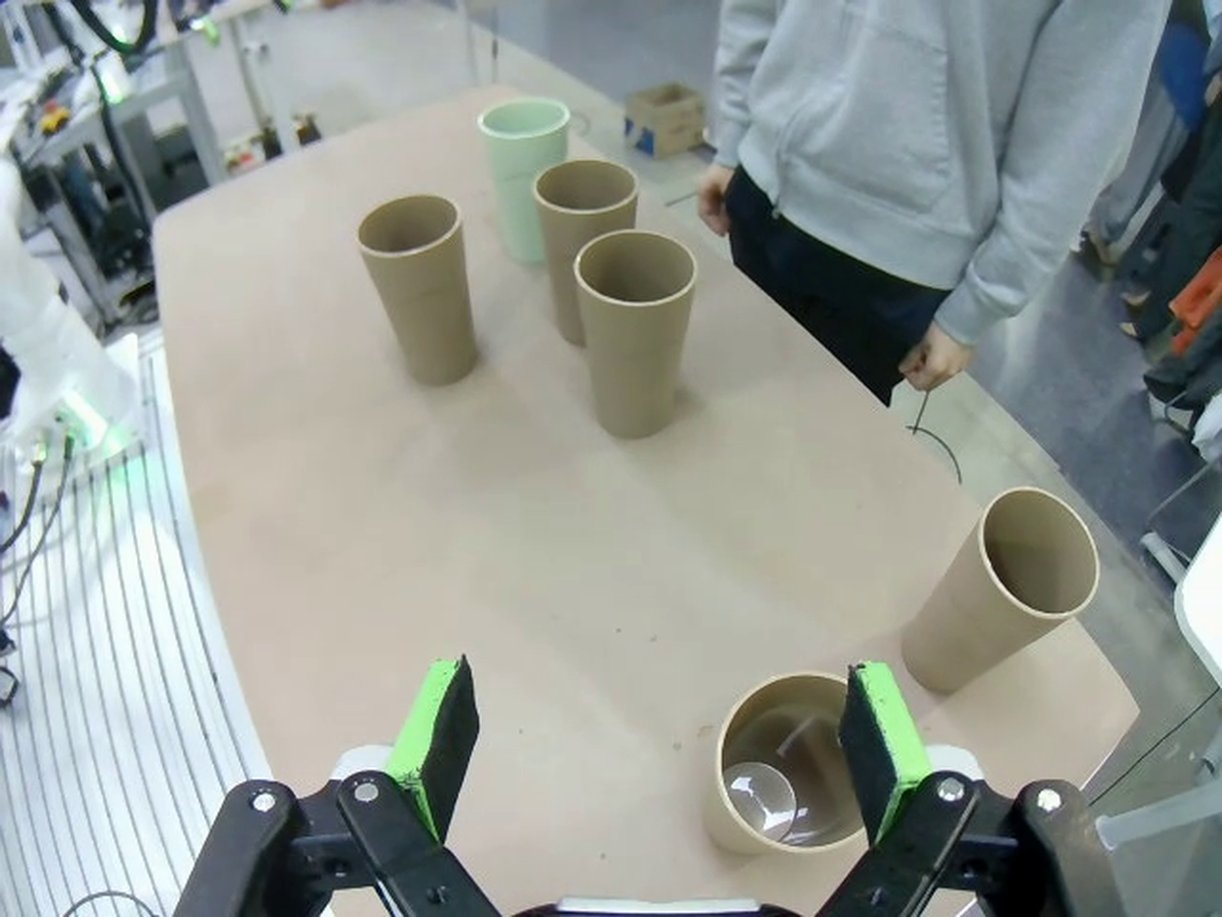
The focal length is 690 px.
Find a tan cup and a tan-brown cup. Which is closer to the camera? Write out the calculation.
Tan cup: pixel (634, 276), depth ≈ 53.1 cm
Tan-brown cup: pixel (969, 639), depth ≈ 38.9 cm
Comparison: 38.9 < 53.1
Closer to the camera: tan-brown cup
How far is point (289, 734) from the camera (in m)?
0.45
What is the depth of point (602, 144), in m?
2.58
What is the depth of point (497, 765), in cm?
44.1
